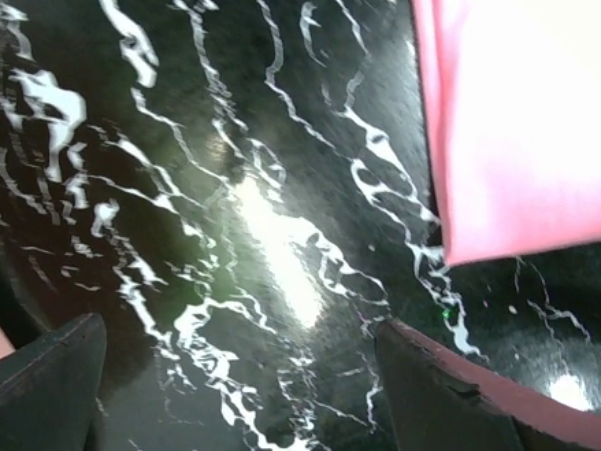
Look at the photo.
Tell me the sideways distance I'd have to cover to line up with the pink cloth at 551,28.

Right: 13.3 cm

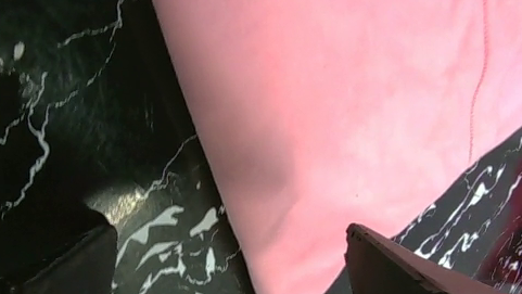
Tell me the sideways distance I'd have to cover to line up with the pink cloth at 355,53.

Right: 5.3 cm

